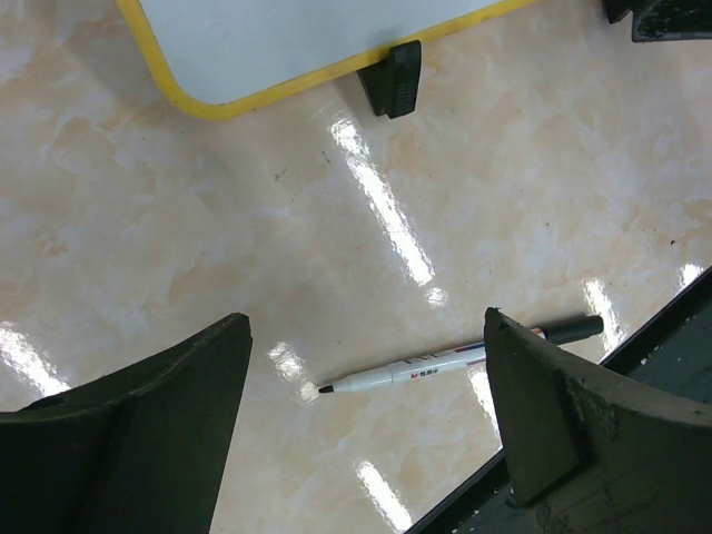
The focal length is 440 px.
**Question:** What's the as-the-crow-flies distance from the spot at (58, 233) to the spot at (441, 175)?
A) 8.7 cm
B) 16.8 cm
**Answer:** B)

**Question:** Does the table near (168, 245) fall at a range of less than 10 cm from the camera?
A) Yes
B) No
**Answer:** B)

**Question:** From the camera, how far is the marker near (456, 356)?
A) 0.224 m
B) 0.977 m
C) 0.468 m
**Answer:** A)

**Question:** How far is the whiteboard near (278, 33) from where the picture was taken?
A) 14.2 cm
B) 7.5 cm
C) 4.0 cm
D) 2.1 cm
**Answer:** A)

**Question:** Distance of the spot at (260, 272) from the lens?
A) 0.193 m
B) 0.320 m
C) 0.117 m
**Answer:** A)

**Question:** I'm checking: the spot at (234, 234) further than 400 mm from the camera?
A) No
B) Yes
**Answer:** A)

